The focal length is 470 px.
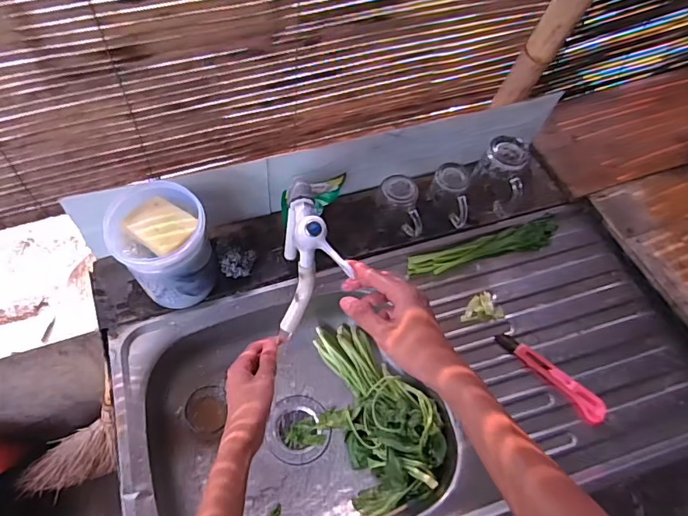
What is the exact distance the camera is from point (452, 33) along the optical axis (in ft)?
2.72

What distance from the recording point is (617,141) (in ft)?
3.08

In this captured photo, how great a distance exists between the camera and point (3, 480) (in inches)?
46.19

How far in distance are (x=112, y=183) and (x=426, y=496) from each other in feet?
2.39

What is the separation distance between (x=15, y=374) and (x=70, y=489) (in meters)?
0.48

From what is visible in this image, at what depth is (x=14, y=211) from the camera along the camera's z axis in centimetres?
79.1

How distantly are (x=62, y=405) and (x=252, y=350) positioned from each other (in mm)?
848

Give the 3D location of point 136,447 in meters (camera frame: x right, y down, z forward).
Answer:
(-0.295, 0.269, 0.648)

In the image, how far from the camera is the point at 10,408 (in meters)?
1.07

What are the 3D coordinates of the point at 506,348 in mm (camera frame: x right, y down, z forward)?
(251, 141, 756)

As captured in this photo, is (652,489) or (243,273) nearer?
(243,273)

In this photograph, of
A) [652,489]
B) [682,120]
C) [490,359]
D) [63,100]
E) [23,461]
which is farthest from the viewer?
[652,489]

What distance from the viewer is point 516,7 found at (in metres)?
0.82

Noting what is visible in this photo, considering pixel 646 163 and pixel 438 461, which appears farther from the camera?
pixel 646 163

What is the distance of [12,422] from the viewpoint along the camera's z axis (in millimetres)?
1100

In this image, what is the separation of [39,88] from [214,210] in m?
0.30

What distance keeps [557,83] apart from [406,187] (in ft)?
1.59

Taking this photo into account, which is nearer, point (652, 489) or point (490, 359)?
point (490, 359)

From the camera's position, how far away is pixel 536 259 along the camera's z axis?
842mm

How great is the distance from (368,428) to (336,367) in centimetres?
11.7

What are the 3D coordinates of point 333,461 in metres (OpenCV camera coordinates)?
(-0.019, 0.331, 0.769)

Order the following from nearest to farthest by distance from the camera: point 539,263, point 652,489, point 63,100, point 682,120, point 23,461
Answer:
point 63,100 < point 539,263 < point 682,120 < point 23,461 < point 652,489

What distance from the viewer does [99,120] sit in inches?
27.68
